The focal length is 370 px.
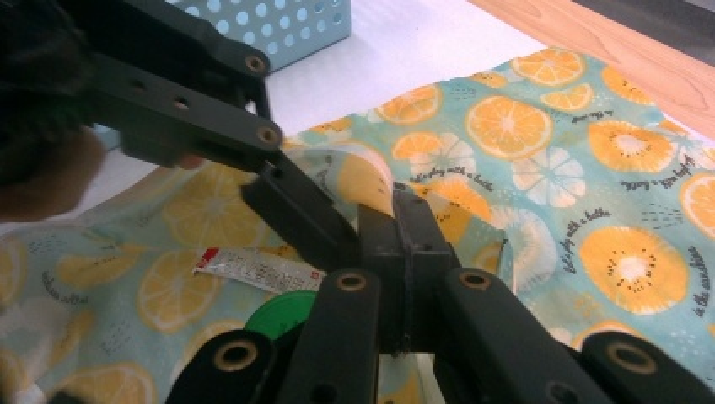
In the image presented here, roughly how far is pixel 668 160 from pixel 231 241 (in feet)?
0.848

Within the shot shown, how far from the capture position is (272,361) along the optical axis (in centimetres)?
5.6

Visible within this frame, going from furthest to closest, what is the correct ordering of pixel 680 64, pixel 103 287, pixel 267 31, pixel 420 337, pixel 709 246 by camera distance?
pixel 680 64, pixel 267 31, pixel 103 287, pixel 709 246, pixel 420 337

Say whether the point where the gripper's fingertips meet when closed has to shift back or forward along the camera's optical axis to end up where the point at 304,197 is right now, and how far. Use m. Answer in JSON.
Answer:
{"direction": "back", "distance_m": 0.020}

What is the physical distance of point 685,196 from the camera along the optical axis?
7.83 inches

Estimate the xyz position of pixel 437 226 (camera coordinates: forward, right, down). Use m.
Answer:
(0.099, 0.022, 0.007)

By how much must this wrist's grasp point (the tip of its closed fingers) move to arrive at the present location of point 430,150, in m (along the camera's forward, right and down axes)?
(0.125, 0.039, -0.039)

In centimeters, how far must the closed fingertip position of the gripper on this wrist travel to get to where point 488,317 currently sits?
5.3

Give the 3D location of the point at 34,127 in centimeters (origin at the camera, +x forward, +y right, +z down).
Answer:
(9.5, -8.4, -1.9)

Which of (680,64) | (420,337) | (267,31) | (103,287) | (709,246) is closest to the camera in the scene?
(420,337)

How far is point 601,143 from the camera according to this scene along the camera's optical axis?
224 mm

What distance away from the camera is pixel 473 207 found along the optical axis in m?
0.212

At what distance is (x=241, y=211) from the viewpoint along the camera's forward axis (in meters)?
0.220

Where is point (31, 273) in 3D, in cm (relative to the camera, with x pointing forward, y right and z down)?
(21.9, -19.6, 4.4)

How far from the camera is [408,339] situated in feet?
0.271

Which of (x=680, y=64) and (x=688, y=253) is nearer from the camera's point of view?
(x=688, y=253)

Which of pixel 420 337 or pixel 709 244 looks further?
pixel 709 244

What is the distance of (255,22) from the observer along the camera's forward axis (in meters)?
0.257

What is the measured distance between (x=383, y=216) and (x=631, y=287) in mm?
151

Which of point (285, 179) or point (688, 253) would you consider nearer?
point (285, 179)

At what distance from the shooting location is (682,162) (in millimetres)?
210

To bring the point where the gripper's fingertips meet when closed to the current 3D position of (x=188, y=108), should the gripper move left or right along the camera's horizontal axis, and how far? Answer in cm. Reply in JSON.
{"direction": "left", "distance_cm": 5.4}

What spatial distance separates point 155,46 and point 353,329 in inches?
4.06

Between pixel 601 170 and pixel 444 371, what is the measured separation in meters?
0.195

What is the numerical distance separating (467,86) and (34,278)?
303mm

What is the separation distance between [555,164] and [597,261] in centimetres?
6.3

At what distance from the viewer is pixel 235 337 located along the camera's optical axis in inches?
2.38
